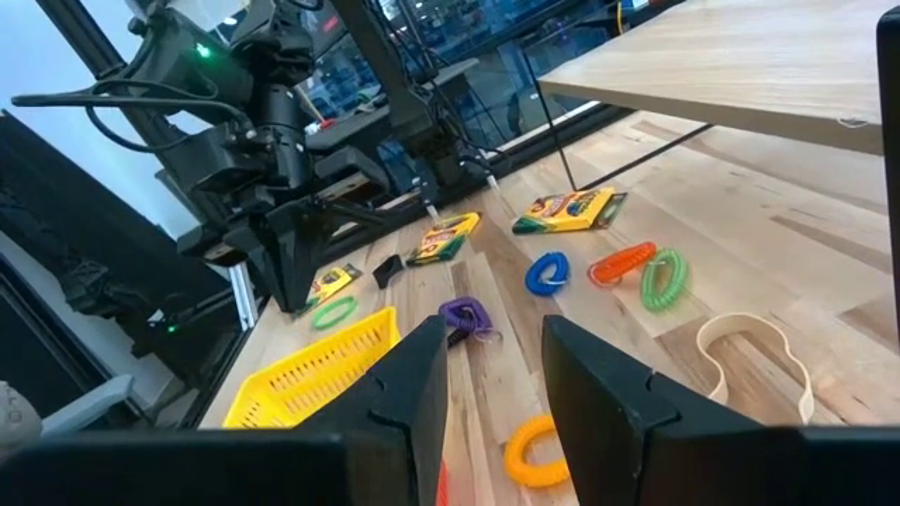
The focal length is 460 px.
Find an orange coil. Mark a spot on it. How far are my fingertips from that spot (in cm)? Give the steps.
Where the fingertips would meet: at (508, 332), depth ~ 10.9 cm
Orange coil: at (608, 271), depth ~ 38.0 cm
Ahead = object depth - fingertip depth = 38.0 - 10.9 = 27.1 cm
Right of the fingertips ~ 11.0 cm
Down from the fingertips ~ -0.4 cm
Total distance = sqrt(ahead**2 + right**2 + down**2) = sqrt(27.1**2 + 11.0**2 + (-0.4)**2) = 29.3 cm
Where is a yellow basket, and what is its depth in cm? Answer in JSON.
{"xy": [283, 394], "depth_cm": 40.5}
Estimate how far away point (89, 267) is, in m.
0.753
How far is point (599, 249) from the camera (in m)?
0.430
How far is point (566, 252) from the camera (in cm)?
45.3
